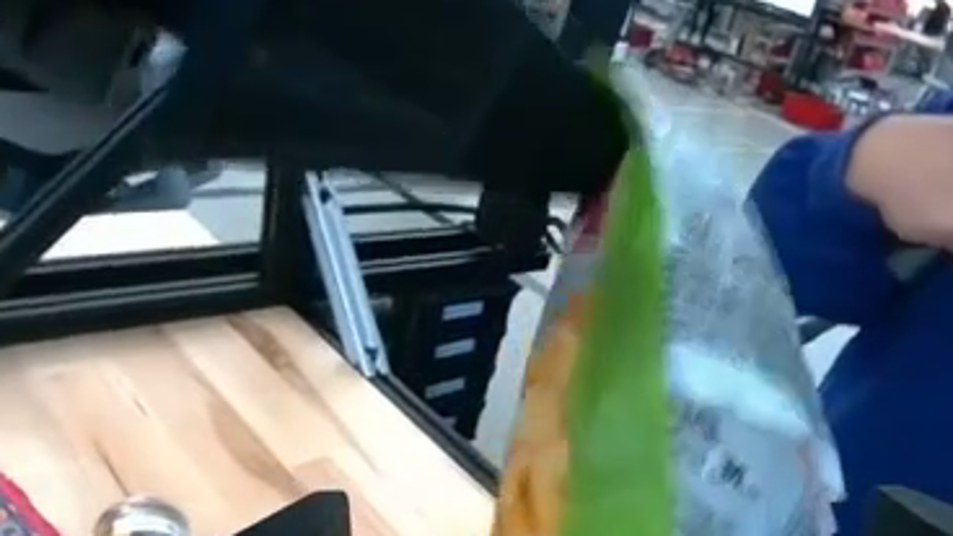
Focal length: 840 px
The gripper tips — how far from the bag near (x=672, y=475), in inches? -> 0.7 inches.
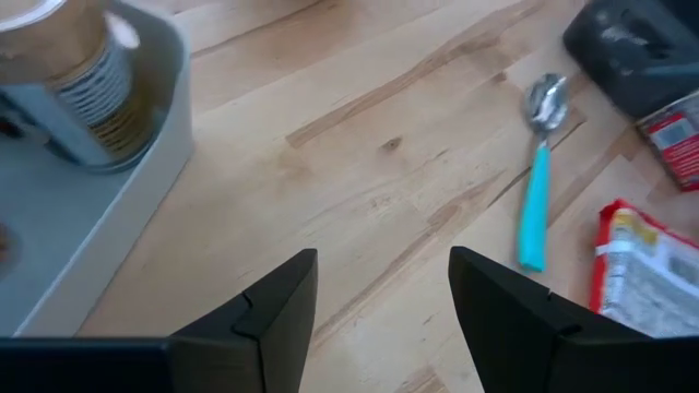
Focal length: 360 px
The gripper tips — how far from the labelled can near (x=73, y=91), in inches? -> 5.7 inches.
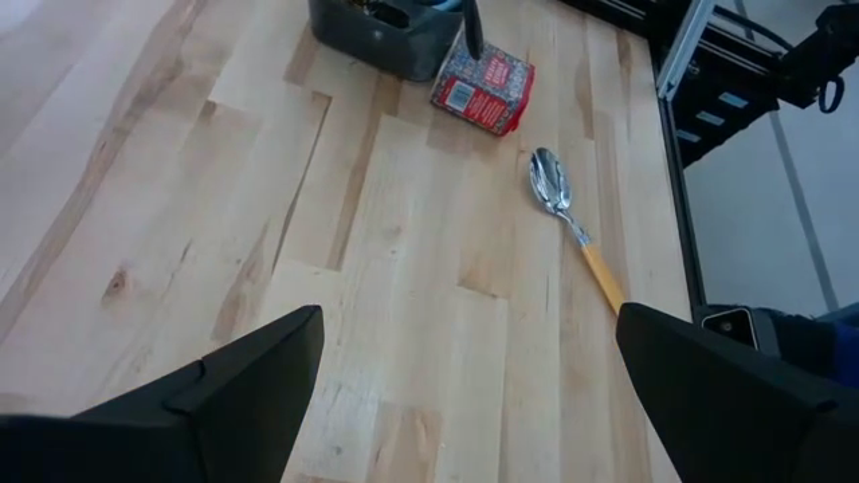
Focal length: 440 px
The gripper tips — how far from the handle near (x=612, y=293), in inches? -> 11.8 inches.
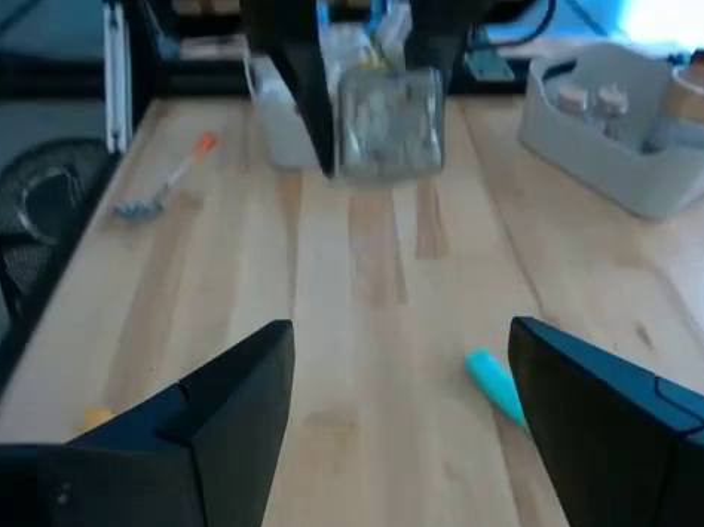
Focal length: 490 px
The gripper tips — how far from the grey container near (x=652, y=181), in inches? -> 16.2 inches.
